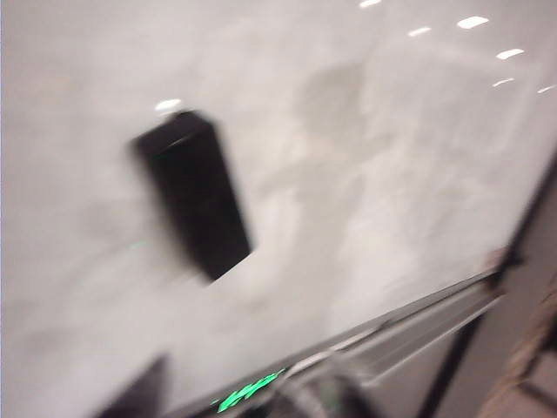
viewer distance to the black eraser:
254 millimetres
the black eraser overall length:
120 millimetres
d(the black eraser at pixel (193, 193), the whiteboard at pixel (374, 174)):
248 millimetres
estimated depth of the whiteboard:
443 millimetres
